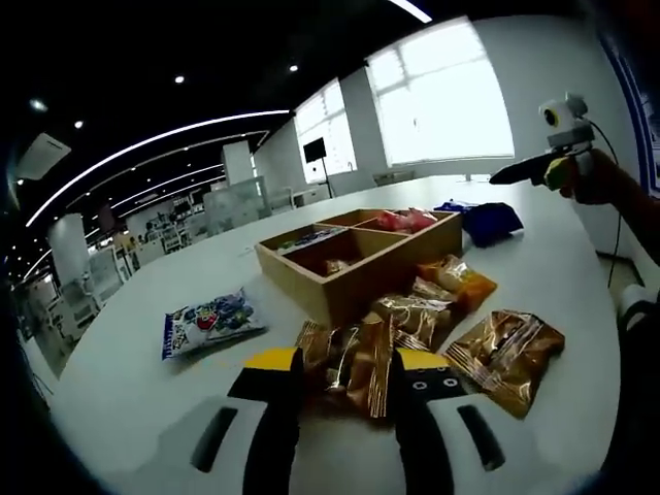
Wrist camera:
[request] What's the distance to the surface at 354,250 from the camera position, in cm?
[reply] 26.4 cm
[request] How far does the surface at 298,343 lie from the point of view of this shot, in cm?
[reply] 13.2 cm
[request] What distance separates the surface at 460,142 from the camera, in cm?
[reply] 196.3 cm
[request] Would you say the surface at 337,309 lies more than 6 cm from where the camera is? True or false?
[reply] True
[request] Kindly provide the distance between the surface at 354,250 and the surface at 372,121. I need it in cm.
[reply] 306.0 cm
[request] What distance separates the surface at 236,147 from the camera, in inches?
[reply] 184.6 in
